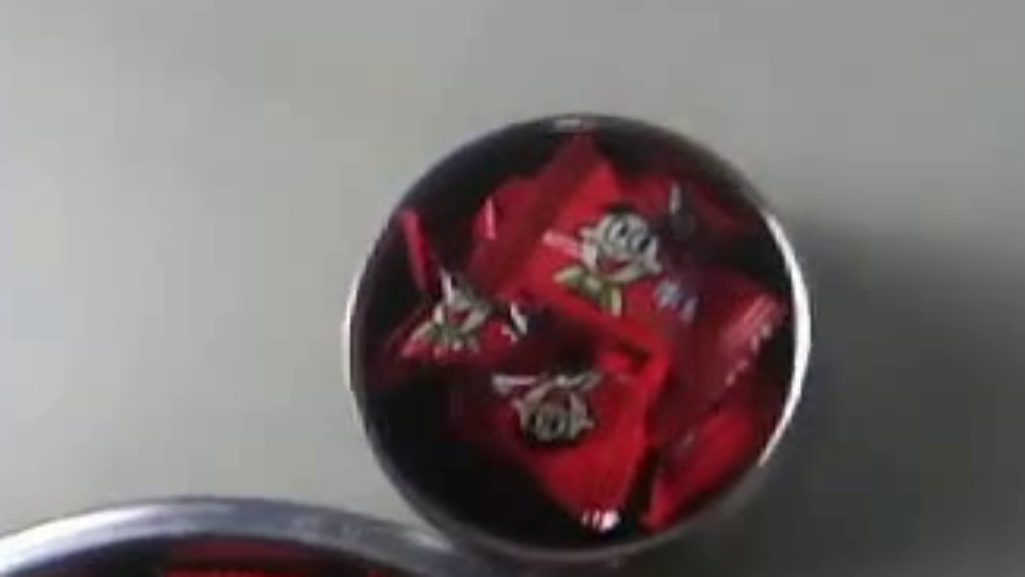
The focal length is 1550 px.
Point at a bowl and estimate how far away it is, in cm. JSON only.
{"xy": [458, 490], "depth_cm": 23.0}
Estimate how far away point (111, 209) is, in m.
0.33
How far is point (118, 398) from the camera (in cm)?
32.6
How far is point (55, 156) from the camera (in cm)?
33.5
